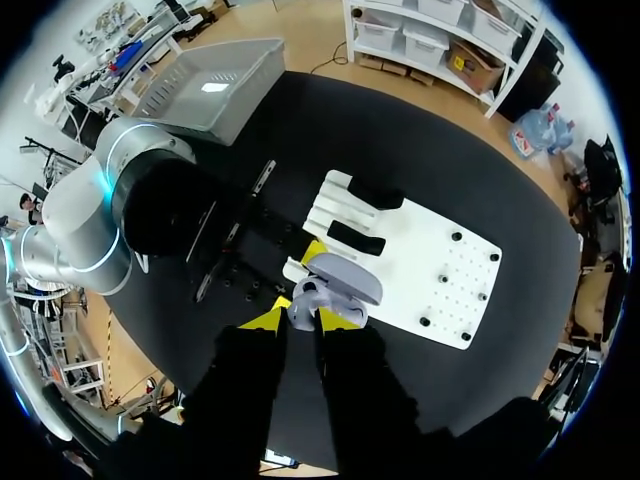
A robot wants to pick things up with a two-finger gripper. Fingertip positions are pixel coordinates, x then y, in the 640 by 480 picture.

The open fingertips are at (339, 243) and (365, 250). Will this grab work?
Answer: No

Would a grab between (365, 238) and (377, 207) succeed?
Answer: No

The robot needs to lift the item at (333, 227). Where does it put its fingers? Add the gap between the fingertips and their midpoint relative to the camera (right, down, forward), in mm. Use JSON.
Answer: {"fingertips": [[347, 256], [361, 224]], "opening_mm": 43, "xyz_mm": [57, 9, 253]}

